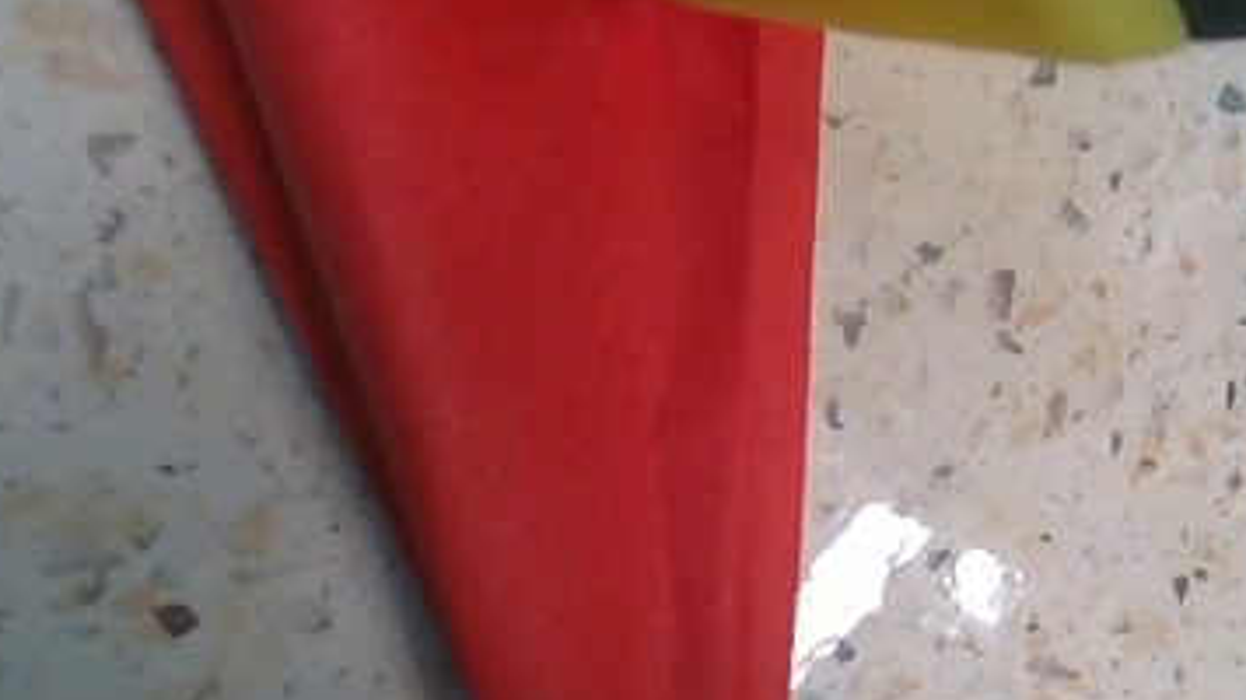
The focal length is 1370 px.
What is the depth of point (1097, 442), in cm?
10.3
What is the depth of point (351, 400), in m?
0.08
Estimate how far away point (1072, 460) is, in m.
0.10
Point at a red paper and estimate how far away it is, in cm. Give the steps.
Position in the image: (523, 180)
Edges: (316, 368), (815, 137)
Apparent size = √((815 − 316)² + (368 − 137)²) = 550 px
Physical size ≈ 3.5 cm
Distance from the camera = focal length × physical size / apparent size = 1370 × 3.5 / 550 = 8.7 cm
